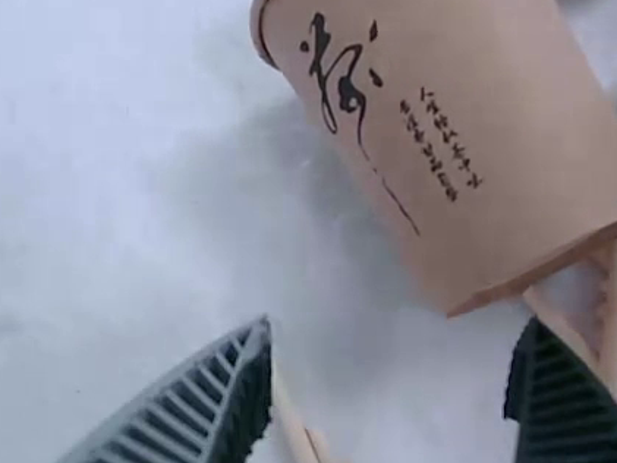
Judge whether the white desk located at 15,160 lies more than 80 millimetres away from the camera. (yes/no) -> Yes.
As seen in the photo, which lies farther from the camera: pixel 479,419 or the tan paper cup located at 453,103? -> pixel 479,419
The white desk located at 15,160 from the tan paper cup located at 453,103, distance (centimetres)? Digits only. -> 12.7
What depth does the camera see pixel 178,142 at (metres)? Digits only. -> 0.185
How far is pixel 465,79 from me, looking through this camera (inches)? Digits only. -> 4.9
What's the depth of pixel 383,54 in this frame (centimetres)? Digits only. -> 12.8
